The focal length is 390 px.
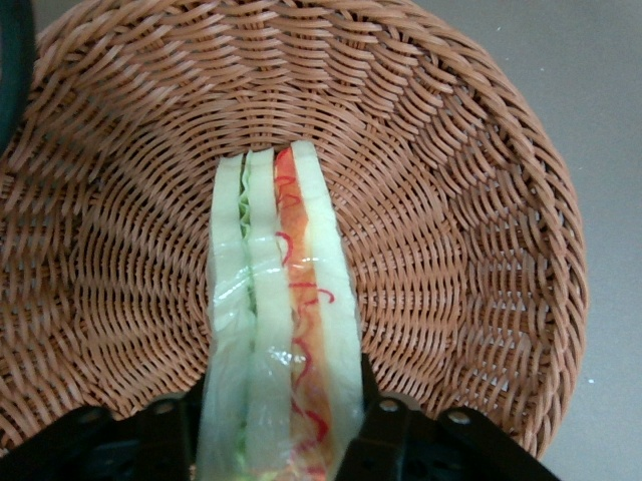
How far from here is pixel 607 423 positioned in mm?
240

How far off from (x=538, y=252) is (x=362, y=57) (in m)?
0.12

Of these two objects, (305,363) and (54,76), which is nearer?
(305,363)

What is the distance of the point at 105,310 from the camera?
0.694 feet

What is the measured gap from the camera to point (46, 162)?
18.4cm

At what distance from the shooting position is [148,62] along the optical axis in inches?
7.03

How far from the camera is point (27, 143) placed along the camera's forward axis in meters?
0.17

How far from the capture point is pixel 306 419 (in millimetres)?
129

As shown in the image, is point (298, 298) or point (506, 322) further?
point (506, 322)

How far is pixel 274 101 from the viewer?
0.20 meters

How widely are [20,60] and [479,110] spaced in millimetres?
189

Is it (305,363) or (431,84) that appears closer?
(305,363)

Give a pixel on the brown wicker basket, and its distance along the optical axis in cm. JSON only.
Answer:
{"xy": [471, 200], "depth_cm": 19.8}

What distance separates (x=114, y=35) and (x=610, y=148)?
0.858 feet

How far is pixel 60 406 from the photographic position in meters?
0.20

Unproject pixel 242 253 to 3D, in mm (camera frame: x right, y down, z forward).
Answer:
(-32, 3, 152)

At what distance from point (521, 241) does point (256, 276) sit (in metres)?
0.12

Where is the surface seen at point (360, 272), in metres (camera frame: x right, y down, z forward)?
(0.020, 0.014, 0.210)
